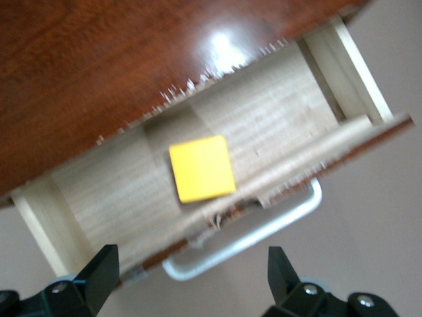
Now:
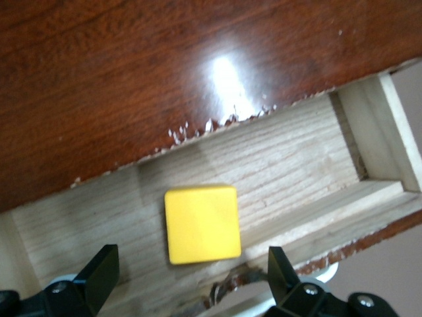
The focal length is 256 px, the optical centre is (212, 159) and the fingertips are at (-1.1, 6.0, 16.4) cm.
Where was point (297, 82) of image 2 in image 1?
[256, 42]
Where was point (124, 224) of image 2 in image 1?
[144, 184]
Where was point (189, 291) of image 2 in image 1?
[198, 222]
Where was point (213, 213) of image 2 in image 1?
[208, 159]
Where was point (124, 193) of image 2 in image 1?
[140, 159]
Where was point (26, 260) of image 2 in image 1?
[73, 218]
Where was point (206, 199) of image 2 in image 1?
[202, 149]
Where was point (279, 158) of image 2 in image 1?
[265, 114]
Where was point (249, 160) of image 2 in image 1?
[239, 118]
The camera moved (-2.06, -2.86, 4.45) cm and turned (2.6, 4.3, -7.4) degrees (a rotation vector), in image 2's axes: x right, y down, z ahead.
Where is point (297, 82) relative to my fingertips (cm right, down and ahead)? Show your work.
In image 1: (256, 42)
Lens distortion: small
With the camera's turn undone = (256, 42) rotated by (-2.6, -4.3, 7.4) degrees = (249, 62)
Parallax in x = 249 - 297 = -48 px
Pixels from centre = 249 - 212 = 37 px
Depth = (focal length × move right - pixels from centre × move ahead) / parallax = (256 × (-2.06) - 37 × 4.45) / (-48) = (-527.36 - 164.65) / (-48) = -692.01 / (-48) = 14.4 cm
Right of the camera = (x - centre x) × depth / focal length = (297 - 212) × 14.4 / 256 = 4.8 cm
Down from the camera = (y - centre y) × depth / focal length = (82 - 159) × 14.4 / 256 = -4.3 cm
Offset = (right, down, depth) - fingertips = (4.8, -4.3, 14.4) - (-1.1, 6.0, 16.4) = (5.9, -10.3, -2.0) cm
Between the fingers? no
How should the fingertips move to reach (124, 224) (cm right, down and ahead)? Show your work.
In image 1: (144, 184)
Lens distortion: small
With the camera's turn undone = (144, 184) rotated by (-2.6, -4.3, 7.4) degrees = (119, 186)
Parallax in y = 186 - 224 = -38 px
Pixels from centre = 186 - 159 = 27 px
Depth = (focal length × move down - pixels from centre × move ahead) / parallax = (256 × (-2.86) - 27 × 4.45) / (-38) = (-732.16 - 120.15) / (-38) = -852.31 / (-38) = 22.4 cm
Right of the camera = (x - centre x) × depth / focal length = (124 - 212) × 22.4 / 256 = -7.7 cm
Down from the camera = (y - centre y) × depth / focal length = (224 - 159) × 22.4 / 256 = 5.7 cm
Offset = (right, down, depth) - fingertips = (-7.7, 5.7, 22.4) - (-1.1, 6.0, 16.4) = (-6.6, -0.3, 6.0) cm
Between the fingers? no
